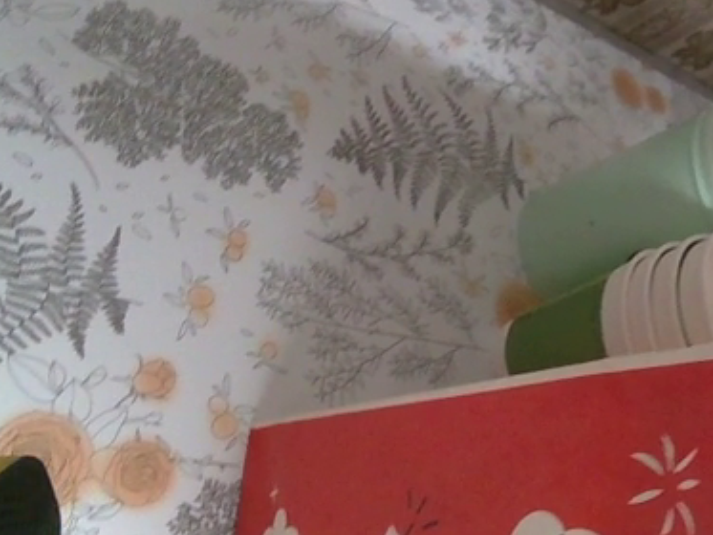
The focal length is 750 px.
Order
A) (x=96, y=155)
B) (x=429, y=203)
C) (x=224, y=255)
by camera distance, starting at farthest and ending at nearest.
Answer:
(x=429, y=203), (x=224, y=255), (x=96, y=155)

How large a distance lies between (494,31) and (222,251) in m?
0.293

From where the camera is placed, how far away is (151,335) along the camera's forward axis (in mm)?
348

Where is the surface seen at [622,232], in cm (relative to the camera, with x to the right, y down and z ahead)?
(15.6, -2.1, 42.9)

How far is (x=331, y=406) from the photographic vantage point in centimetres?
38.8

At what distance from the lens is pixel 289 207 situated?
0.406 m

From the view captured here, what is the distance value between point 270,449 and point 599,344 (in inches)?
6.74

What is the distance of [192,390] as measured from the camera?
1.153ft

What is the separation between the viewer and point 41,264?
0.329 metres

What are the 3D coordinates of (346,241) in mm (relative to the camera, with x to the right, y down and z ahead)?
(-5, -15, 421)

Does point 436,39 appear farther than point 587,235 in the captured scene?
Yes

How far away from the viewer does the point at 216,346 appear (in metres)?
0.363

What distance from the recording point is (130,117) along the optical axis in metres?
0.369

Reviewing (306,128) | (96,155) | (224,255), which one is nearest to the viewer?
(96,155)

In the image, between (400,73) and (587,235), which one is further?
(400,73)

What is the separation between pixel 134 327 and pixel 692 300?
25.3cm

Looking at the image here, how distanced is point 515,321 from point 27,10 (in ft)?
1.024

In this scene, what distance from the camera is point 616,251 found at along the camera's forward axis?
43.4 centimetres

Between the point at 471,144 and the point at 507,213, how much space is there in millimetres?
53

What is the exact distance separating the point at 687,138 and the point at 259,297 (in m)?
0.250

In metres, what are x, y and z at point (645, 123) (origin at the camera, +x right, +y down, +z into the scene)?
(0.252, -0.126, 0.627)

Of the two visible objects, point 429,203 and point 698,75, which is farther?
point 698,75

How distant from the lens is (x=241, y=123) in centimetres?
40.3
